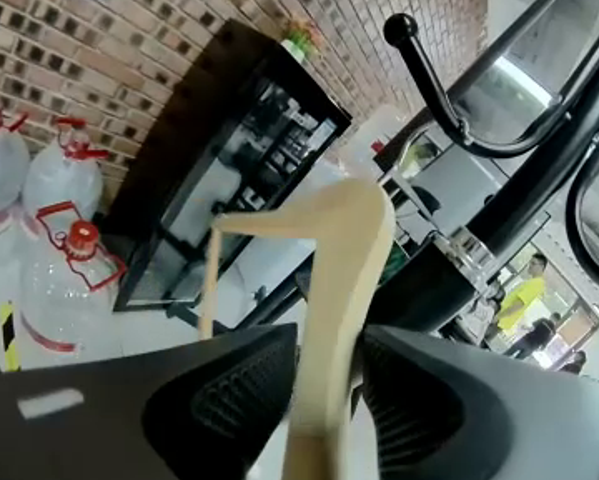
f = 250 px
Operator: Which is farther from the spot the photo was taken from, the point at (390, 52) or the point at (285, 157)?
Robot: Looks like the point at (390, 52).
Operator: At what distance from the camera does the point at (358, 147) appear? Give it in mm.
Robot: 1118 mm.
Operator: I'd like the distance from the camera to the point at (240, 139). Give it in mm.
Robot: Its depth is about 570 mm.
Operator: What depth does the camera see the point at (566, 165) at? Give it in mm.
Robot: 95 mm from the camera.
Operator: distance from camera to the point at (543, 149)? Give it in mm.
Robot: Approximately 103 mm.
